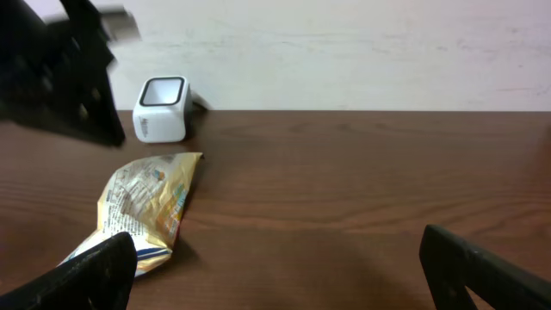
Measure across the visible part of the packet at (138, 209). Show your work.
Physical span: about 9.8 cm
Edge pixels: (100, 198), (179, 222)
Apparent span = sqrt((179 - 100)^2 + (222 - 198)^2) = 83 px
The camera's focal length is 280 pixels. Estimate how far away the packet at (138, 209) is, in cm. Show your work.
Depth = focal length * physical span / apparent span = 280 * 9.8 / 83 = 33.1 cm
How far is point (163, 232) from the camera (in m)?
0.283
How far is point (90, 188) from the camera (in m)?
0.391
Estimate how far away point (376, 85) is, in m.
0.553
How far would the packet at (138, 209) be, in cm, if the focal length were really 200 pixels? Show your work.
Depth = focal length * physical span / apparent span = 200 * 9.8 / 83 = 23.6 cm
